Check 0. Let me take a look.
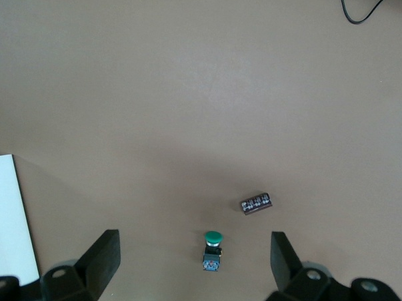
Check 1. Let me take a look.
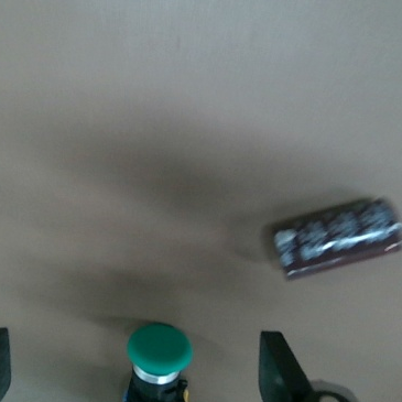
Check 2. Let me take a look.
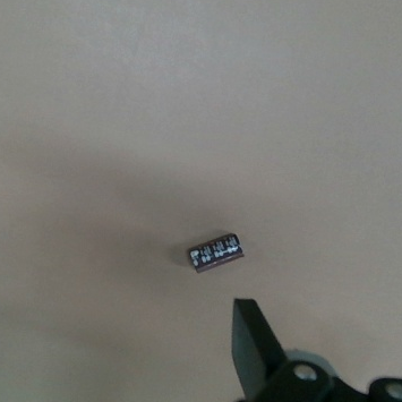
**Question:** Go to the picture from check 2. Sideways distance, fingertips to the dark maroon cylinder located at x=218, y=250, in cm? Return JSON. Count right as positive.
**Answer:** {"right_cm": 11.1}

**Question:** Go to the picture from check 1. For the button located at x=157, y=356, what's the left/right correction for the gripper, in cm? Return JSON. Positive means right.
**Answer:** {"right_cm": 0.7}

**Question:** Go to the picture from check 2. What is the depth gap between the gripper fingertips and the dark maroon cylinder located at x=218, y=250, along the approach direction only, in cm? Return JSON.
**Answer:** {"result_cm": 35.2}

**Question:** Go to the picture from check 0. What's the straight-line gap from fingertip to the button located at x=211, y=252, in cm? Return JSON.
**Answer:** {"result_cm": 43.0}

